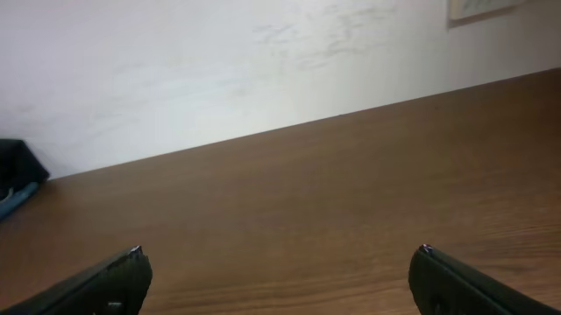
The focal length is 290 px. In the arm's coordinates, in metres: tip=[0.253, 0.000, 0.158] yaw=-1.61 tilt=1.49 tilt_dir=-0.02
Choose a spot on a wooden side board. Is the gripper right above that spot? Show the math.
Wooden side board: at (281, 218)
Spot straight below the gripper: below the image
Gap right in the image ≈ -0.035 m
Gap up in the image ≈ 0.222 m
Image right, in the arm's axes = (cos(yaw), sin(yaw)) = (cos(-1.61), sin(-1.61)) = (-0.039, -0.999)
Image up, in the arm's axes = (-sin(yaw), cos(yaw)) = (0.999, -0.039)
Move = gap right * image right + gap up * image up = -0.035 * (-0.039, -0.999) + 0.222 * (0.999, -0.039) = (0.223, 0.026) m
New position = tip + move = (0.253, 0.000) + (0.223, 0.026) = (0.476, 0.026) m
Distance to move = sqrt(0.223^2 + 0.026^2) = 0.225 m
Lined up (within 0.02 m)? 0.225 >= 0.02, so no
